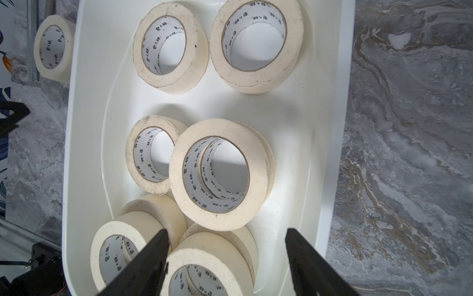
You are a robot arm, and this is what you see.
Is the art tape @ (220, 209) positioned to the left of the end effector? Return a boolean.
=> true
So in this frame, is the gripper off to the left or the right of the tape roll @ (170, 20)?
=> right
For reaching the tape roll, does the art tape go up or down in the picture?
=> up
